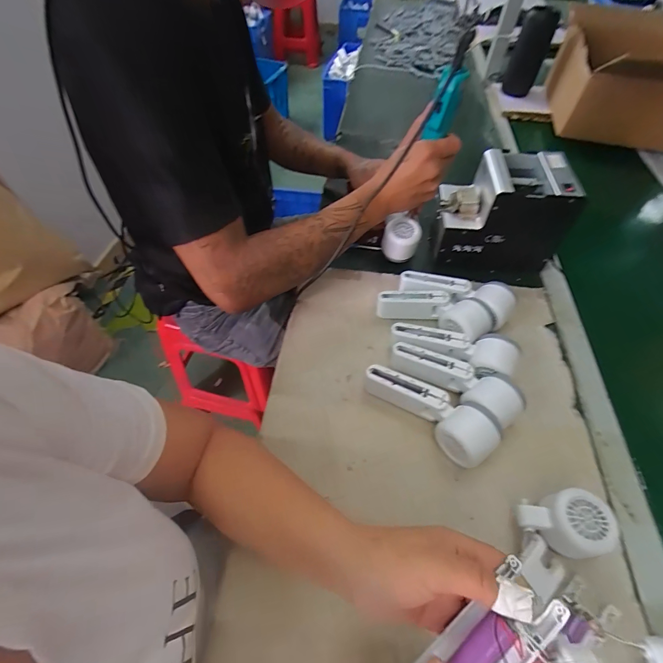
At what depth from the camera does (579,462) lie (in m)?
0.404

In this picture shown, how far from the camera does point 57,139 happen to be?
0.939 meters

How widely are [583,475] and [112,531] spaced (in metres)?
0.462

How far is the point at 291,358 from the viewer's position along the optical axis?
489 millimetres

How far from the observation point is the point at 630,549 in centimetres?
35.8

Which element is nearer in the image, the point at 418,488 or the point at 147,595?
the point at 147,595

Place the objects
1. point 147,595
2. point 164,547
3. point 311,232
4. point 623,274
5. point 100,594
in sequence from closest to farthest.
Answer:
point 100,594, point 147,595, point 164,547, point 311,232, point 623,274

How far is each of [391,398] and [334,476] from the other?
0.119 m

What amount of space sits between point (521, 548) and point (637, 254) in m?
1.283

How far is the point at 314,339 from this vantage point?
51.0 cm

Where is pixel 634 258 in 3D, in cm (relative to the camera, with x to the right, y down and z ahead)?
(103.8, -25.0, 118.4)

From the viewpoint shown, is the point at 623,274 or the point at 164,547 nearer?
the point at 164,547

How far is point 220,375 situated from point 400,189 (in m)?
0.977

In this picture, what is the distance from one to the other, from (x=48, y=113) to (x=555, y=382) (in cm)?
128.3

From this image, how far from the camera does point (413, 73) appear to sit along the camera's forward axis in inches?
41.62

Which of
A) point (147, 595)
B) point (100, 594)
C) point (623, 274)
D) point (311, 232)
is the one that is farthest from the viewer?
point (623, 274)

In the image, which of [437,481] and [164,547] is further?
[437,481]

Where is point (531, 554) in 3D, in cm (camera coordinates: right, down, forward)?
(19.5, 21.8, 33.8)

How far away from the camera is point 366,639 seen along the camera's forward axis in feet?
1.029

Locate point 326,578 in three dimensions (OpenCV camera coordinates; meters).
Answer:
(-0.004, 0.179, 0.250)

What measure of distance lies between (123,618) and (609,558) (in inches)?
17.17

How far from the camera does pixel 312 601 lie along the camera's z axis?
33.0cm

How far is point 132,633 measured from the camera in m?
0.203
